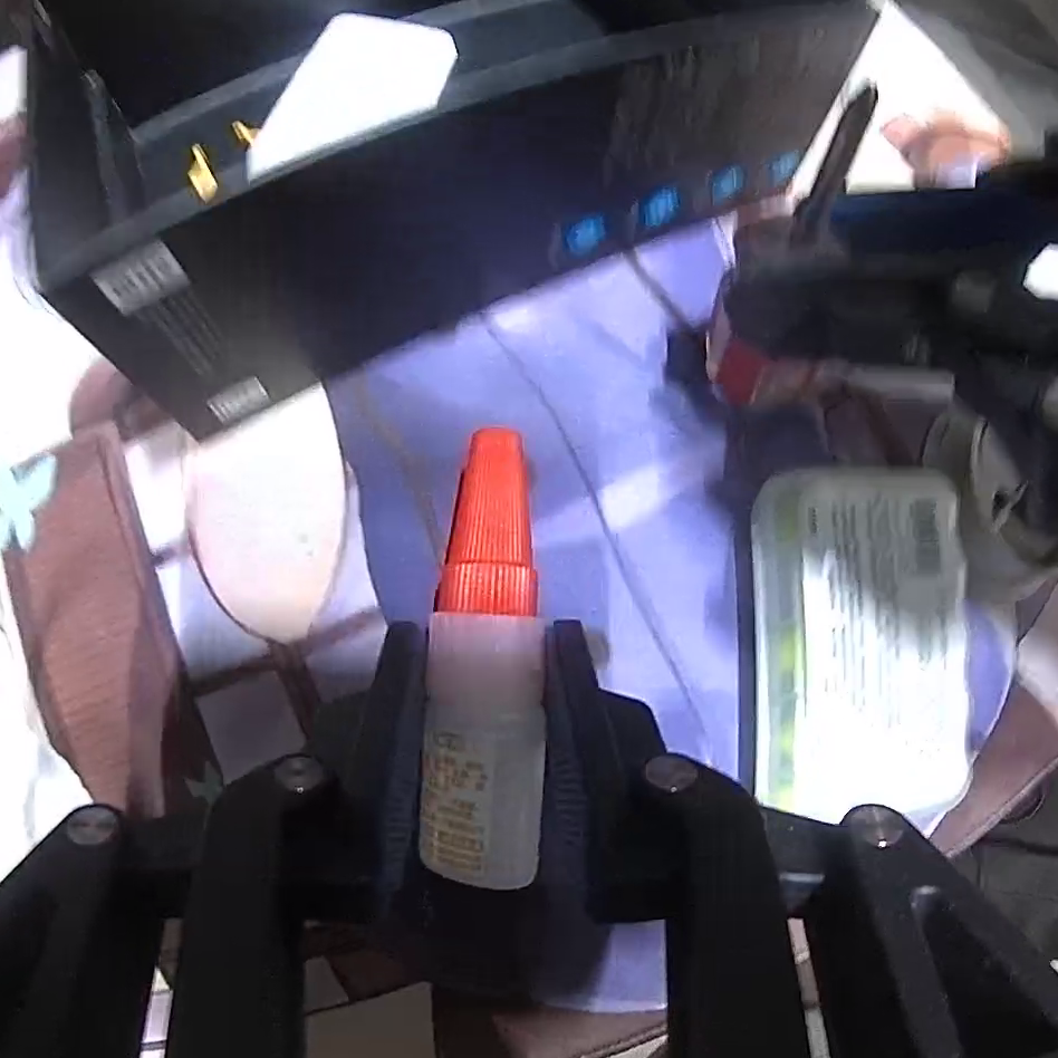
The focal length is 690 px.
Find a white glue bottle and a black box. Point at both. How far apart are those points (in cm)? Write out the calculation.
White glue bottle: at (488, 642), depth ~ 11.5 cm
Black box: at (655, 58), depth ~ 10.2 cm
Gap in the image plane ~ 10.5 cm
Depth gap = 11.5 - 10.2 = 1.3 cm
Total distance = sqrt(gap in the image plane**2 + depth gap**2) = sqrt(10.5**2 + 1.3**2) = 10.6 cm
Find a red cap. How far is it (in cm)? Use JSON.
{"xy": [488, 577], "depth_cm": 12.0}
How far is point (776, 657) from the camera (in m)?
0.129
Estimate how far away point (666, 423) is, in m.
0.157
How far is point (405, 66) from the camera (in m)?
0.176
